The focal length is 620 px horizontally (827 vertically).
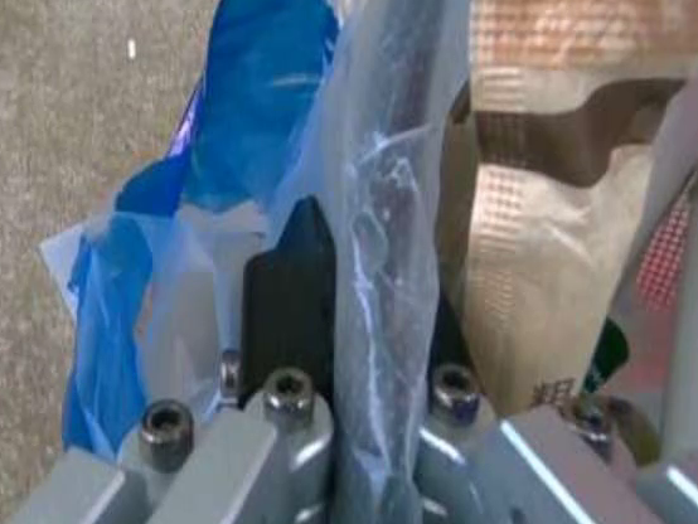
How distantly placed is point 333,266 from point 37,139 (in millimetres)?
319

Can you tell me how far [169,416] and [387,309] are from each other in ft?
0.129

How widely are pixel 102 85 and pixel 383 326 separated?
0.350 m

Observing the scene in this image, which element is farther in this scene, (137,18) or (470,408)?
(137,18)

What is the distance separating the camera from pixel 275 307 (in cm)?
11.7

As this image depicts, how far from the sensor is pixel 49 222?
355 millimetres

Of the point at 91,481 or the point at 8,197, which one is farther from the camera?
the point at 8,197

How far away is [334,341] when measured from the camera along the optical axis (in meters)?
0.113

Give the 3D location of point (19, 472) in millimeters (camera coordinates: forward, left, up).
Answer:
(309, 176, -85)

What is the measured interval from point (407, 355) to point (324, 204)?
0.034m

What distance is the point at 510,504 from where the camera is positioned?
0.294 feet

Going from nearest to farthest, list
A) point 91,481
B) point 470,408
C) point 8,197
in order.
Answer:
1. point 91,481
2. point 470,408
3. point 8,197

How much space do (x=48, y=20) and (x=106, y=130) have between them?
7.5cm

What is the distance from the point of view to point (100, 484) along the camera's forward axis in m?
0.078

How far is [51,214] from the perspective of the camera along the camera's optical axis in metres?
0.356

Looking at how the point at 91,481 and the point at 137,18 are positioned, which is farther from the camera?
the point at 137,18

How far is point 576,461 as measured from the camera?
0.085 metres

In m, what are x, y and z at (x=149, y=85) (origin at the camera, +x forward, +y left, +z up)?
(0.410, 0.139, 0.092)

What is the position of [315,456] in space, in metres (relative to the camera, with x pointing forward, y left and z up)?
(0.097, 0.006, -0.023)

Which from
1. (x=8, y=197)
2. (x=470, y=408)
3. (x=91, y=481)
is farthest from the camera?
(x=8, y=197)

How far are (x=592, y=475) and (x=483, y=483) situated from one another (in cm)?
1.8

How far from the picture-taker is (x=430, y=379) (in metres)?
0.109

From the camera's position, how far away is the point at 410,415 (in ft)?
0.346
